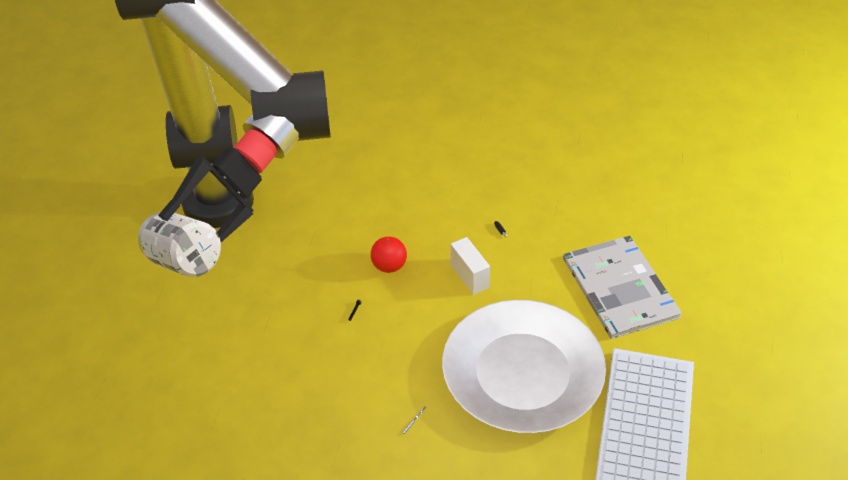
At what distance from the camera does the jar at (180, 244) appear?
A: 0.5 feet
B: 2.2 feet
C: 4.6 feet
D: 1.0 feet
C: 4.6 feet
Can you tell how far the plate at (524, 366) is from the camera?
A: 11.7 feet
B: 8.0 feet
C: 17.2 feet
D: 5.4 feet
D: 5.4 feet
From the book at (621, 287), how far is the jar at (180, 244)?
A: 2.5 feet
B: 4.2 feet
A: 2.5 feet
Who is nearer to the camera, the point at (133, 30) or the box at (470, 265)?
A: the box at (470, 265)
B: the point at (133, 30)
A: the box at (470, 265)
